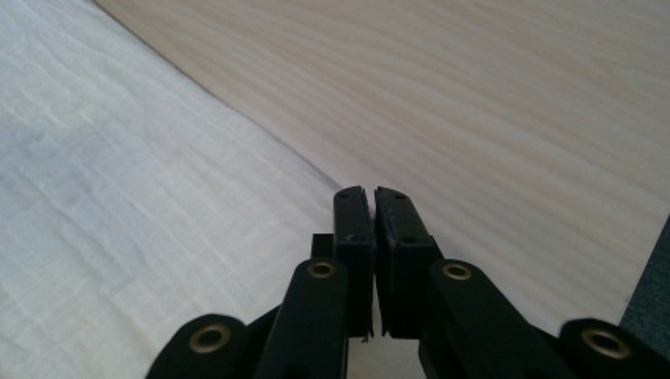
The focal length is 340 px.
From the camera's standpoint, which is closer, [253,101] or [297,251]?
[297,251]

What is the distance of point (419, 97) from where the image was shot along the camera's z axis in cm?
17.2

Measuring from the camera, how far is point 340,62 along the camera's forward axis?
7.22 inches

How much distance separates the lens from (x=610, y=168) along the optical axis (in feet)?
0.503

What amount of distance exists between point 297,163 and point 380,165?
0.037 metres

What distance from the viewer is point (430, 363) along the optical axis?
0.069m

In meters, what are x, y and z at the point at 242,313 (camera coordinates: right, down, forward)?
(-0.034, 0.046, 0.126)

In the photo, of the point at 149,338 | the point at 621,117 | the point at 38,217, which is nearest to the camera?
the point at 149,338

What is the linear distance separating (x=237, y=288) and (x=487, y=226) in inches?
4.04

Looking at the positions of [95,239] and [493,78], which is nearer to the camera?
[95,239]

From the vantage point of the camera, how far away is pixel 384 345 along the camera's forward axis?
114 millimetres

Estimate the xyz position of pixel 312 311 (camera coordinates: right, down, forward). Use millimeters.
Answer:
(-4, 21, 58)

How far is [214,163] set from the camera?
15.5 centimetres

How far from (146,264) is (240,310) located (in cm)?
4.3

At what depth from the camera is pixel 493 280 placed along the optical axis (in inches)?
5.15

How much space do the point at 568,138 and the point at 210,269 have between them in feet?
0.557

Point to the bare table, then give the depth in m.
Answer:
[512, 95], 0.173 m

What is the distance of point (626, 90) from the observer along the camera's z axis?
0.175 m
